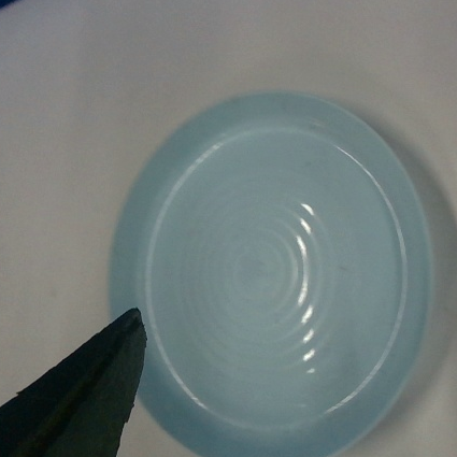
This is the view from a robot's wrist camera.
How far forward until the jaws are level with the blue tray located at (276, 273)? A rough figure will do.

11 cm.

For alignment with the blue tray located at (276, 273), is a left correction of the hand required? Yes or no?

Yes.

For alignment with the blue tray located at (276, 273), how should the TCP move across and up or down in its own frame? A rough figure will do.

Left: 1 cm; down: 6 cm.

